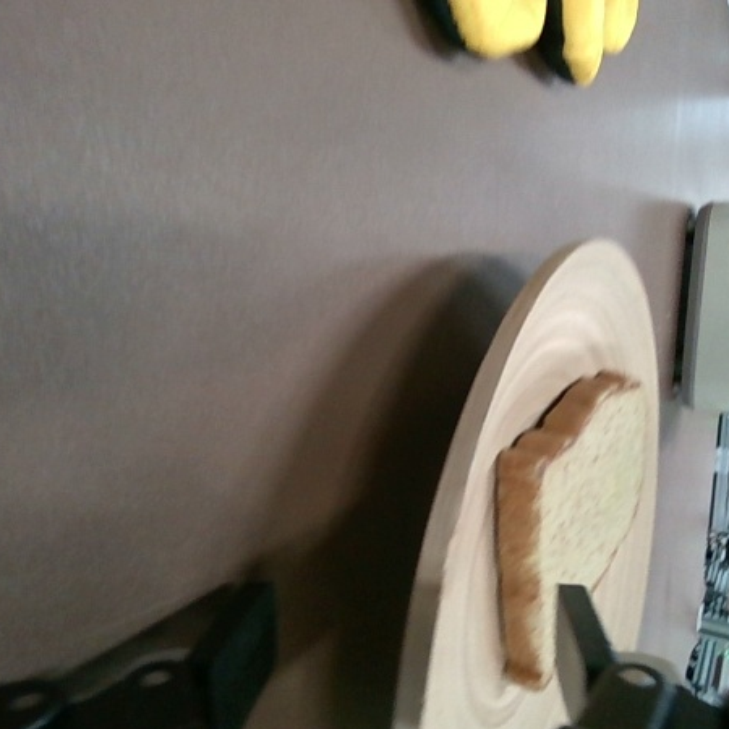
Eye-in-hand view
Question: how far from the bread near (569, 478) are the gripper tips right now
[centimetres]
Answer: 11.5 cm

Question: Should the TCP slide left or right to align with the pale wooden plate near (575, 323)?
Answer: right

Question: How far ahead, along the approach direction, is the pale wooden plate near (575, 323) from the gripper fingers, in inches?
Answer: 4.4 in

